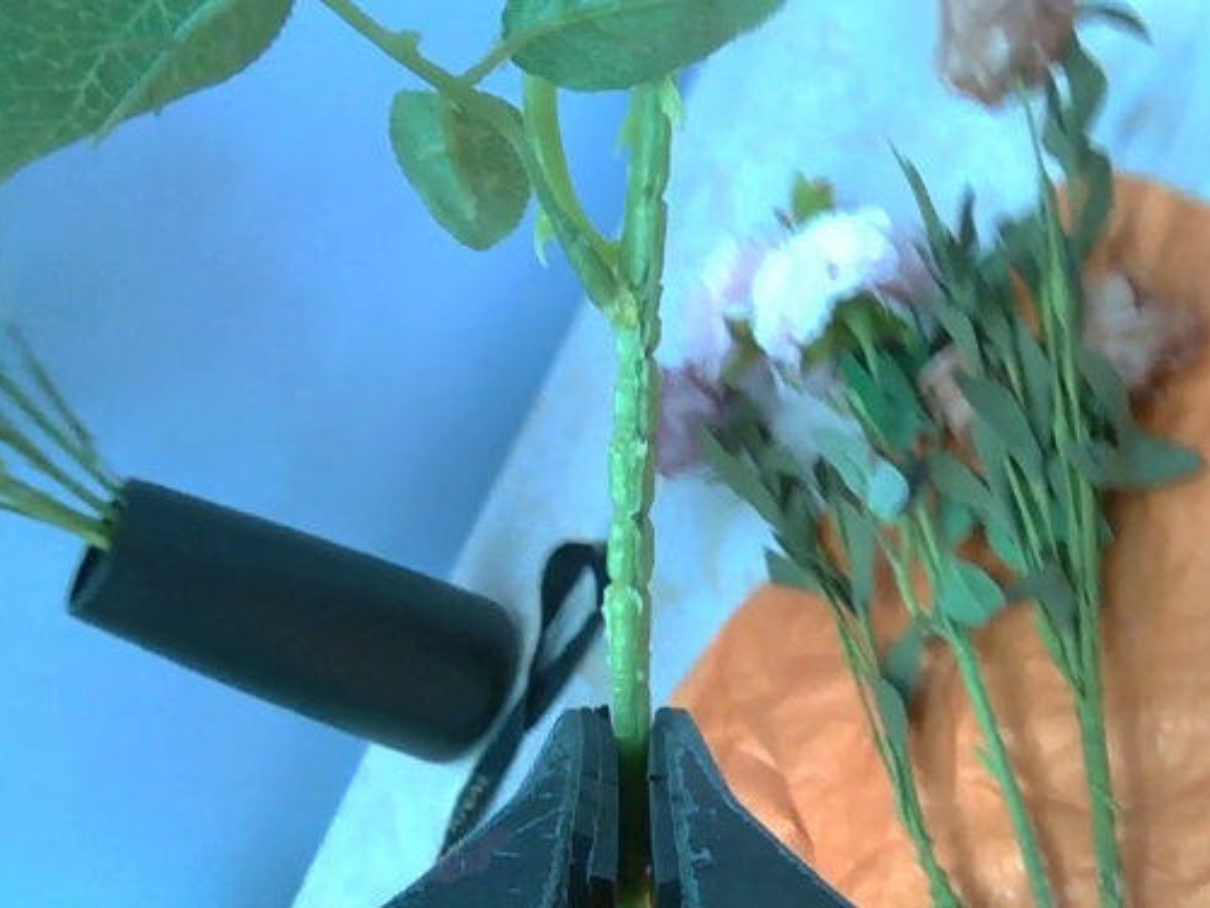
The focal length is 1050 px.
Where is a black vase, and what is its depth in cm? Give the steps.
Pixel: (324, 629)
Endpoints: (95, 548), (506, 698)
Span in the image = √((506 - 95)² + (698 - 548)²) = 438 px
Physical span ≈ 21.4 cm
Depth = focal length × physical span / span in the image = 1050 × 21.4 / 438 = 51.3 cm
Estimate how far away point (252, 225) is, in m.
0.620
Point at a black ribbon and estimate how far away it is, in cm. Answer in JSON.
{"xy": [573, 597], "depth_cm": 55.4}
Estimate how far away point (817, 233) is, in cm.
40.6
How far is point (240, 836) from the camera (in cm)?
72.4
